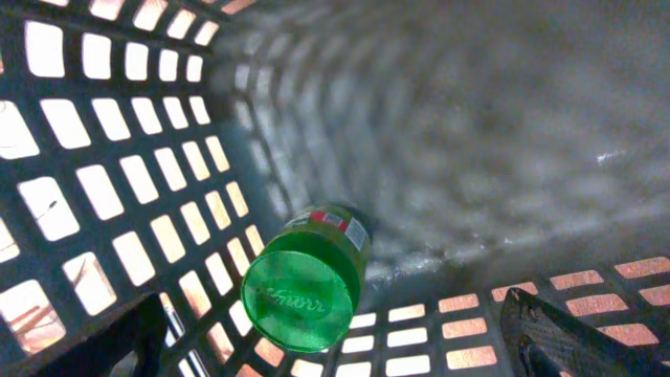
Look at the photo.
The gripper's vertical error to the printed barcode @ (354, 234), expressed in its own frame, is 0.052 m down.
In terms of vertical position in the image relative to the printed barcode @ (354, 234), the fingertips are further down.
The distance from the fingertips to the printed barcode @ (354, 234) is 0.127 m.
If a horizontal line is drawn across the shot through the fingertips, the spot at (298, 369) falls below it.
